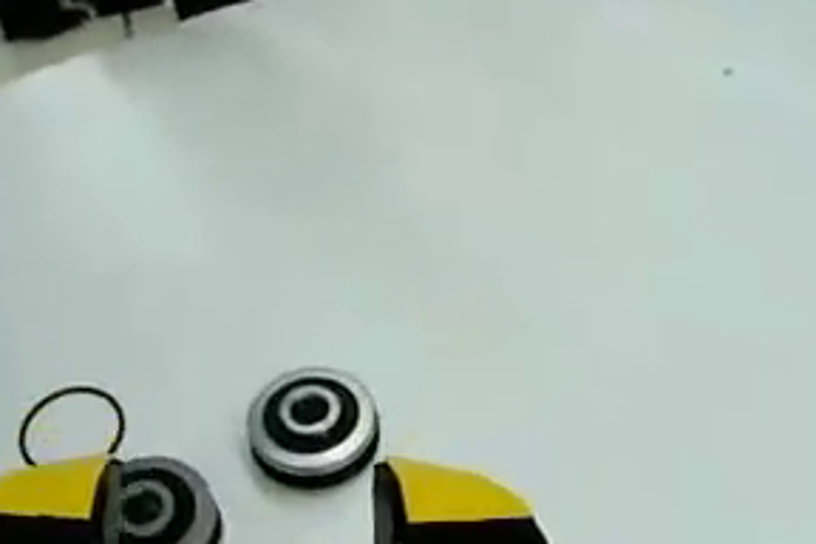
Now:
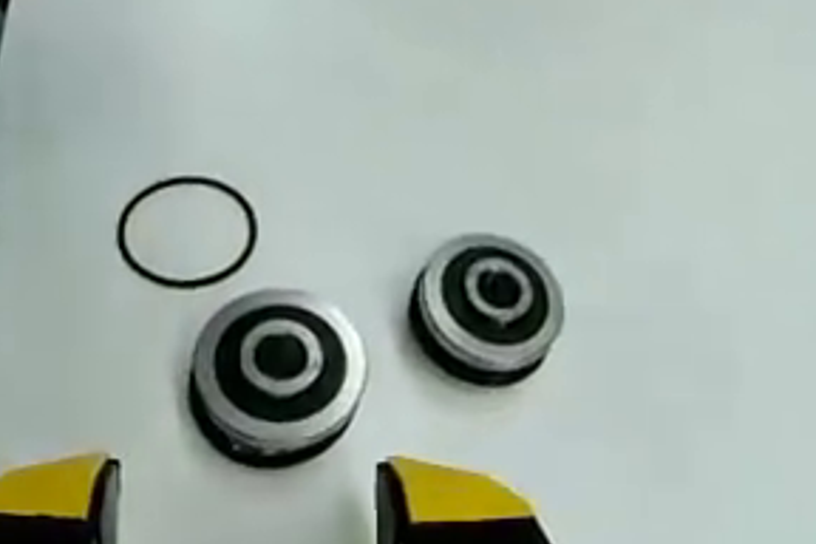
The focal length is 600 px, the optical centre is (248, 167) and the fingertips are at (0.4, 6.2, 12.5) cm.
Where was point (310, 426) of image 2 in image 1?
out of view
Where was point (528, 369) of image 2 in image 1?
[363, 460]
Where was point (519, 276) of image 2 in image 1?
[330, 394]
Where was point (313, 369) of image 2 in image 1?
[167, 513]
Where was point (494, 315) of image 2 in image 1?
[308, 431]
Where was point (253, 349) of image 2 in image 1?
[122, 506]
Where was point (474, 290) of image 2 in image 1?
[289, 416]
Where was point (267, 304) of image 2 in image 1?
[133, 470]
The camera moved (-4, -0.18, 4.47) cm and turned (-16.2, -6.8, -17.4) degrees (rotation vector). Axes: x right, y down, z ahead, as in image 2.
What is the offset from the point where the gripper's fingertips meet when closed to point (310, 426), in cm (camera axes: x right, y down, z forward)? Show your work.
Same point in image 1: out of view, so can't triangulate
Estimated depth ≈ 12.4 cm
Right of the camera ≈ 1.4 cm
Down from the camera ≈ 5.8 cm
Offset = (right, down, depth) − fingertips = (1.4, 5.8, 12.4) − (0.4, 6.2, 12.5) = (1.0, -0.4, -0.1) cm
Between the fingers? yes
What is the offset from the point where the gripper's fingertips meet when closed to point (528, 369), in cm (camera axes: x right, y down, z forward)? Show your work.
Same point in image 1: (363, 460)
Lens distortion: too large to triangulate
Estimated depth ≈ 13.8 cm
Right of the camera ≈ 7.3 cm
Down from the camera ≈ 5.3 cm
Offset = (right, down, depth) − fingertips = (7.3, 5.3, 13.8) − (0.4, 6.2, 12.5) = (6.9, -0.9, 1.3) cm
Between the fingers? no
